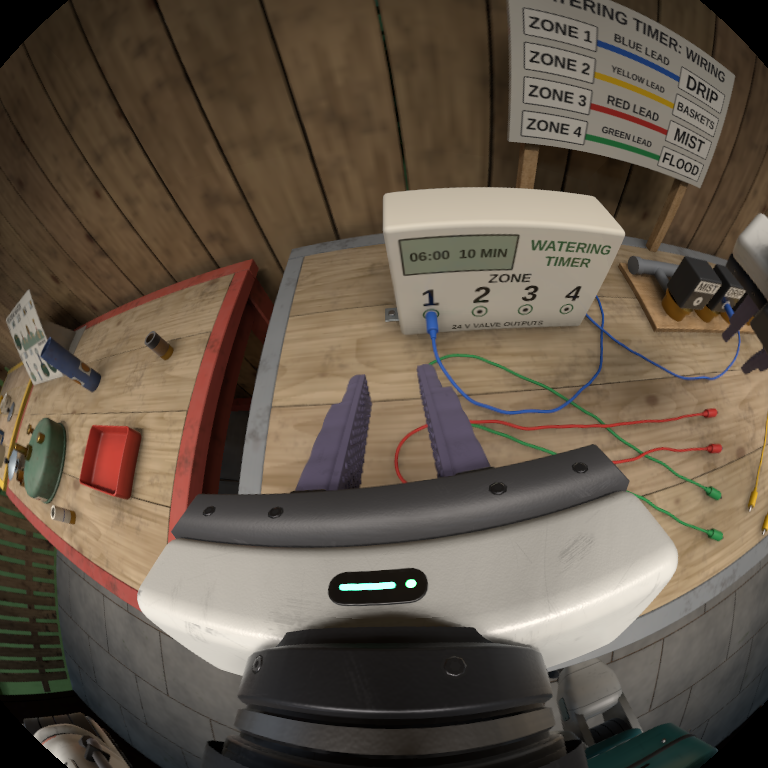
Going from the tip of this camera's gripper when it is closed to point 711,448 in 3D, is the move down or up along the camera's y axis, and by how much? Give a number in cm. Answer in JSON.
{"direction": "down", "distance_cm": 8.9}

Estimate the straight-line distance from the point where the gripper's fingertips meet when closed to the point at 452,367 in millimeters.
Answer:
174

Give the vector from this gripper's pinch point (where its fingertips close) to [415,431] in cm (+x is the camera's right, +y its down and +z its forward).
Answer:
(2.8, 5.1, 11.9)

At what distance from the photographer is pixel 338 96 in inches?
11.64

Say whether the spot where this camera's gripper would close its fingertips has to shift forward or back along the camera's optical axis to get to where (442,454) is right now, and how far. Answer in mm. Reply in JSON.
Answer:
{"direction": "back", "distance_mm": 104}

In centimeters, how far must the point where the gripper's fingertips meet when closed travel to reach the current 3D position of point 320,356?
21.7

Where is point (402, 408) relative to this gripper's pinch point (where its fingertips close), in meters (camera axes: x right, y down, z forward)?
(0.015, 0.027, 0.140)

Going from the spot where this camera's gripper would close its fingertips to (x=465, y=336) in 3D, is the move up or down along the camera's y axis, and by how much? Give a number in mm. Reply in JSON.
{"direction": "up", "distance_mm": 63}

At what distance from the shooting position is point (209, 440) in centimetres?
40.2

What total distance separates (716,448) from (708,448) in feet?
0.058

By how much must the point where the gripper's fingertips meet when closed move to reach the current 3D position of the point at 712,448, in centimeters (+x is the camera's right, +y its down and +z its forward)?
(45.2, 8.9, 2.0)

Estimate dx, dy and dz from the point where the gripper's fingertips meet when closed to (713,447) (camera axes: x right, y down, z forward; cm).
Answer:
(45.3, 8.7, 1.8)

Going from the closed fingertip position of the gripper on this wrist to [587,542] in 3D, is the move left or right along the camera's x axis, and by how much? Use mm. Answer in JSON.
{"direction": "right", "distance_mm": 34}

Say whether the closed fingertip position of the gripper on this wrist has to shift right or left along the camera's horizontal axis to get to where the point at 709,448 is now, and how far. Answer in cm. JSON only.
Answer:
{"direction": "right", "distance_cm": 44.7}

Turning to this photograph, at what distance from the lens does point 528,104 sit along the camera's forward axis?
23.5 cm

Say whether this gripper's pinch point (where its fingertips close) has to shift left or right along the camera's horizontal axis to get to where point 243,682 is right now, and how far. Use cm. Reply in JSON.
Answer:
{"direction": "left", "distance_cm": 3.2}

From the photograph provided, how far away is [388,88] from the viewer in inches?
11.26

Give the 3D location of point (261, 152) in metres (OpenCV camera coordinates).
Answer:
(-0.206, -0.390, 0.369)
